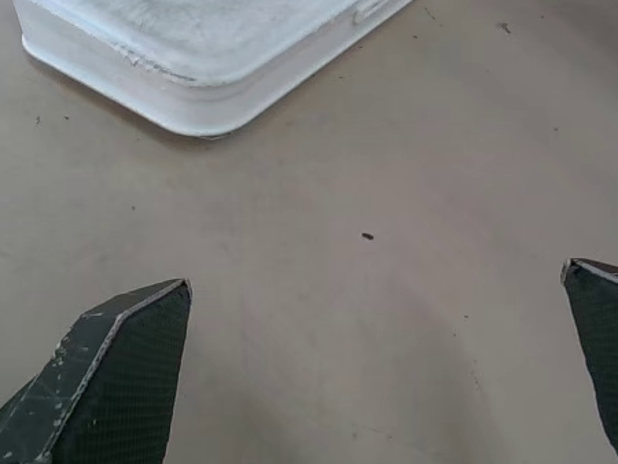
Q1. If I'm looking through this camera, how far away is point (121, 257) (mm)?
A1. 145 millimeters

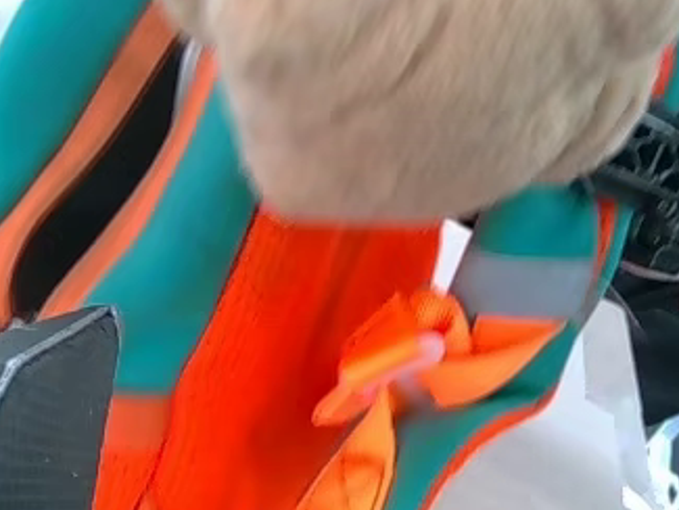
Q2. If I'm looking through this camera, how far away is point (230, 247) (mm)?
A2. 160 millimeters

